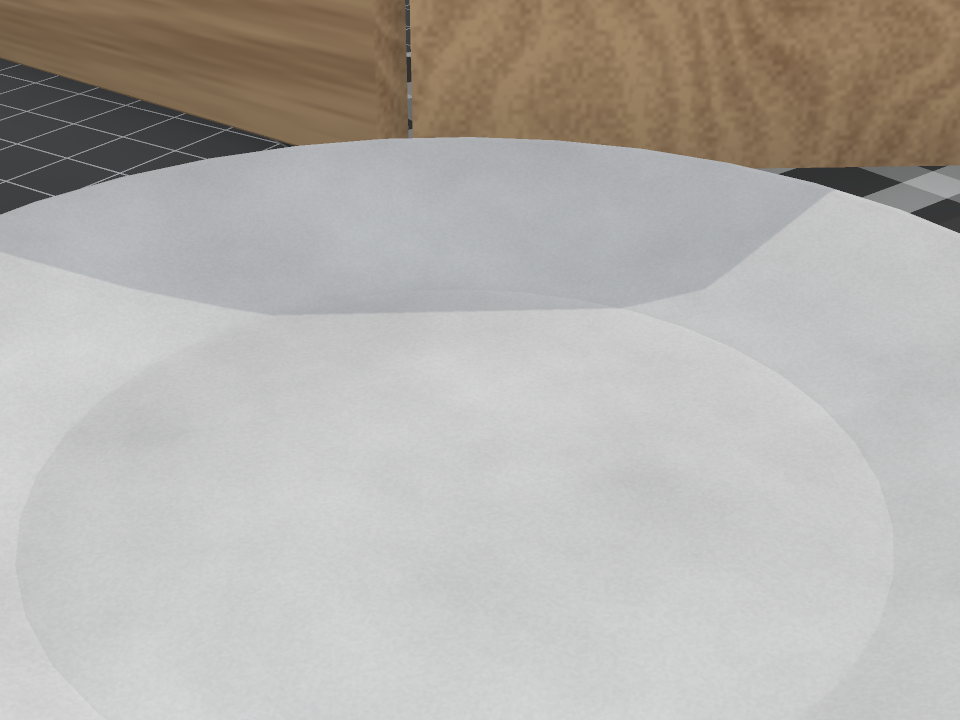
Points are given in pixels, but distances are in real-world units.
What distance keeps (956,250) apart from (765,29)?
0.351 feet

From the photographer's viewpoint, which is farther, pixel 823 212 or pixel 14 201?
pixel 14 201

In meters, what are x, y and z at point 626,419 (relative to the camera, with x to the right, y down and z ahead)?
(0.029, 0.012, 0.242)

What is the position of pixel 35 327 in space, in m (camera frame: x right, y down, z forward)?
(-0.092, -0.007, 0.259)

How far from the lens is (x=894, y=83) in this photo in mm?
360

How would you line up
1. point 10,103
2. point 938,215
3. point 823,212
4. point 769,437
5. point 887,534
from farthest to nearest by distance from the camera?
1. point 10,103
2. point 938,215
3. point 823,212
4. point 769,437
5. point 887,534

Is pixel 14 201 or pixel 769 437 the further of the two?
pixel 14 201

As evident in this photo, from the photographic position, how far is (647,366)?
260 mm

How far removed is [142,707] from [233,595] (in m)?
0.03

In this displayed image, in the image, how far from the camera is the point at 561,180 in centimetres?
31.6

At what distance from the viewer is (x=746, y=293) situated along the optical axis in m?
0.28

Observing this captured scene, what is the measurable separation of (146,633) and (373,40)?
202 millimetres

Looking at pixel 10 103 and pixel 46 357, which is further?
pixel 10 103

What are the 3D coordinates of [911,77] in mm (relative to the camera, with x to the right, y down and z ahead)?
(125, -82, 359)

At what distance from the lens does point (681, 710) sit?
176mm

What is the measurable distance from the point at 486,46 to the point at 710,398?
145mm

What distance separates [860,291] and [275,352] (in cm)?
12.7

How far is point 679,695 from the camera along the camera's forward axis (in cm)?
17.8

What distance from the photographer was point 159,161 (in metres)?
0.38

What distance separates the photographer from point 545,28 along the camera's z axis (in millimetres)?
347

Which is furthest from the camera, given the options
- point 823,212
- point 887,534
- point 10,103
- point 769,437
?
point 10,103

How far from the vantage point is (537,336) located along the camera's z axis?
0.27m

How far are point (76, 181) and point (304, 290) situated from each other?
0.11 m
